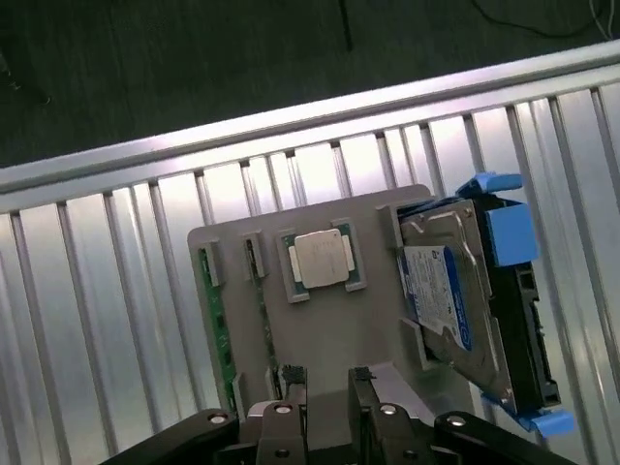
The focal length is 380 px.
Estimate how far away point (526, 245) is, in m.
0.171
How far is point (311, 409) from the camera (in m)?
0.314
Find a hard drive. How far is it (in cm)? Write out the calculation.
Location: (466, 256)
Edges: (458, 199), (489, 397)
Size in pixels = √((489 − 458)² + (397 − 199)²) = 200 px
Physical size ≈ 10.3 cm
Distance from the camera = focal length × physical size / size in pixels = 380 × 10.3 / 200 = 19.6 cm
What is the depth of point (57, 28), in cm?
116.3
